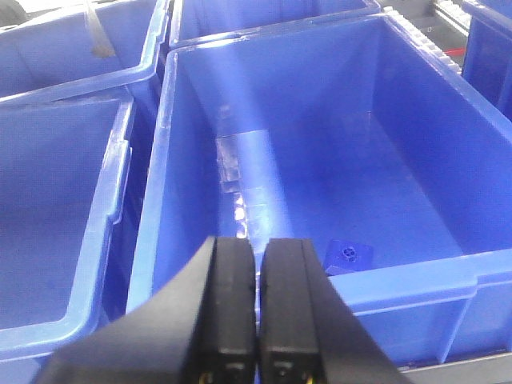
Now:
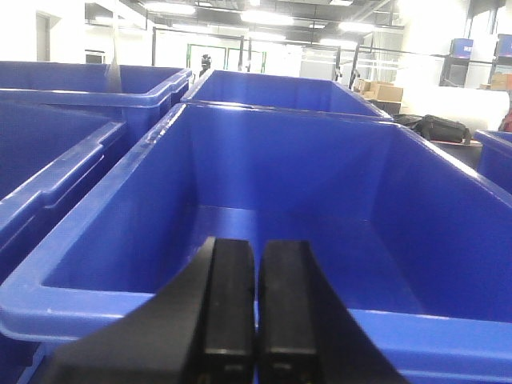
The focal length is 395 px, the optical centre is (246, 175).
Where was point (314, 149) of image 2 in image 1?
[308, 60]
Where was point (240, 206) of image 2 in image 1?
[252, 129]
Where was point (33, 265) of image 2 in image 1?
[137, 291]
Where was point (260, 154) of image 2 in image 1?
[259, 79]
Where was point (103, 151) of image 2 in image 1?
[129, 143]
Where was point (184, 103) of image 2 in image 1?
[174, 51]
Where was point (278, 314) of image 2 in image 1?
on the gripper
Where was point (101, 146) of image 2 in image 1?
[126, 141]
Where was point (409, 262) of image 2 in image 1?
[409, 152]
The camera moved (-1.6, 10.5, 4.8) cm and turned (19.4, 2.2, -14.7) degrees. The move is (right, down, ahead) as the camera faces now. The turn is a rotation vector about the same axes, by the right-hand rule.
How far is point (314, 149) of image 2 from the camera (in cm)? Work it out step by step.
In image 1: (308, 60)
Lens distortion: small
Without the rotation = (308, 60) rotated by (-19.4, -2.2, 14.7) degrees = (300, 212)
Disparity in y = 212 - 149 = 63 px
Pixels from centre = 212 - 175 = 37 px
Depth = (focal length * move down - pixels from centre * move ahead) / disparity = (395 * 10.5 - 37 * 4.8) / 63 = (4147.5 - 177.6) / 63 = 3969.9 / 63 = 63.0 cm
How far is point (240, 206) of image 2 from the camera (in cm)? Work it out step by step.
In image 1: (252, 129)
Lens distortion: small
Without the rotation = (252, 129) rotated by (-19.4, -2.2, 14.7) degrees = (231, 264)
Disparity in y = 264 - 206 = 58 px
Pixels from centre = 264 - 175 = 89 px
Depth = (focal length * move down - pixels from centre * move ahead) / disparity = (395 * 10.5 - 89 * 4.8) / 58 = (4147.5 - 427.2) / 58 = 3720.3 / 58 = 64.1 cm
